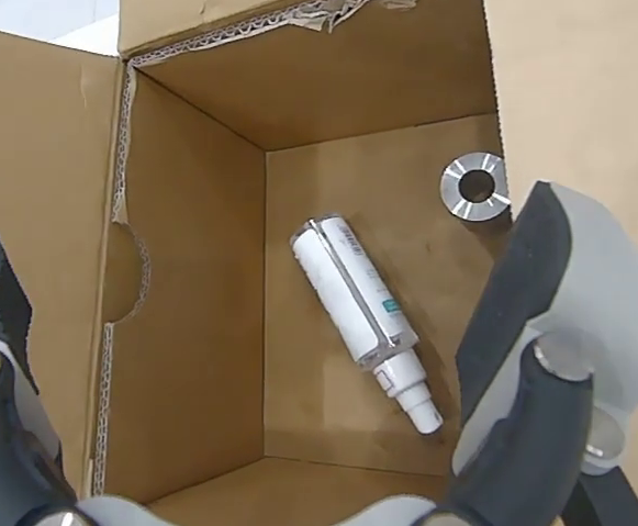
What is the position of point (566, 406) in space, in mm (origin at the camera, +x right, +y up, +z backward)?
(33, -20, -80)

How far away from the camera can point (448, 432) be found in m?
0.334

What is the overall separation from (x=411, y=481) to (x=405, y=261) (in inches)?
4.83

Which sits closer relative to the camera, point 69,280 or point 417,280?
point 69,280

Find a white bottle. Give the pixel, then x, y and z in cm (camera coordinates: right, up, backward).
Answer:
[361,315], at (2.0, -3.5, -32.5)

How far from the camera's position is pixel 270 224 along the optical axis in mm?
401

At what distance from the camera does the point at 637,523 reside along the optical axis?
0.090 metres

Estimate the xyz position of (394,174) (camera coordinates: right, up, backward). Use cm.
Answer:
(4.7, 5.4, -36.9)

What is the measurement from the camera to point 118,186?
27.5 centimetres

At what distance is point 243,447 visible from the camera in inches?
14.26

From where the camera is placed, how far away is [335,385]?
364 mm

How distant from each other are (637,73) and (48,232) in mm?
261

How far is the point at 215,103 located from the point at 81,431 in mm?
196

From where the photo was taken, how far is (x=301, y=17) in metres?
0.252

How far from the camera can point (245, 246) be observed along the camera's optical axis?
0.379 meters

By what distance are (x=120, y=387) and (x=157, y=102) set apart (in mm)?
156

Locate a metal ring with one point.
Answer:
(472,188)
